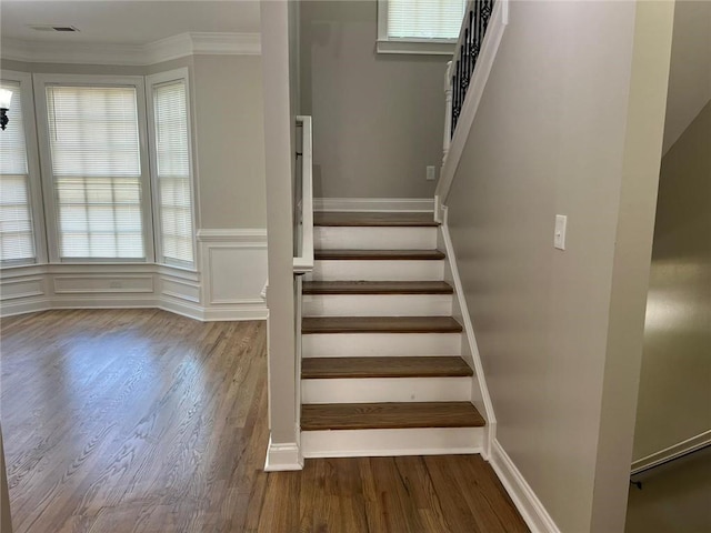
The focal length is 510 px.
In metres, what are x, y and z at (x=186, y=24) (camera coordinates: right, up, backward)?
(-1.43, 2.04, -4.32)

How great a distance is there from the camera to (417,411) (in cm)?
266

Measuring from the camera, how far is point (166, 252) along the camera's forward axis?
5.34 meters

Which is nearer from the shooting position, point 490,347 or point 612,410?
point 612,410

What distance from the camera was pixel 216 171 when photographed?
487 cm

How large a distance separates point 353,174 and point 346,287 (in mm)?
1681

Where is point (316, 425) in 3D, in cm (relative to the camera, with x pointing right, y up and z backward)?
(-19, -78, -252)

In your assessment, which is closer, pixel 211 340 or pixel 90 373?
pixel 90 373

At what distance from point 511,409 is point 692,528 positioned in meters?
1.20

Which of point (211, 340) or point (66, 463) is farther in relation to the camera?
point (211, 340)

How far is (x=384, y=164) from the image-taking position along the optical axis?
452cm

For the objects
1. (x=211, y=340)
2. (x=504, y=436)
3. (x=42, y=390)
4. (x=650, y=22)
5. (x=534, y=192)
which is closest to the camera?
(x=650, y=22)

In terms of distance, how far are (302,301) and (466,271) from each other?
97cm

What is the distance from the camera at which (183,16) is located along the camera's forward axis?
4082 millimetres

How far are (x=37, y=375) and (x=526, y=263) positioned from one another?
343 cm

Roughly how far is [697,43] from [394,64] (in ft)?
9.32

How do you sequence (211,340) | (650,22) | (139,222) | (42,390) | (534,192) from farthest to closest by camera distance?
(139,222)
(211,340)
(42,390)
(534,192)
(650,22)

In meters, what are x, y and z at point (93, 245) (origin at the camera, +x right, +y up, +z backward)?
(-2.75, 0.22, -5.39)

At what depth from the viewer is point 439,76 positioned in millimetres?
4430

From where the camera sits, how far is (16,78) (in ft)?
16.3

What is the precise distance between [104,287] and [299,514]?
4.20 meters

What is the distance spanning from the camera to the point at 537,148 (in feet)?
6.54

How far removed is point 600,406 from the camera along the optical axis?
1.59 metres
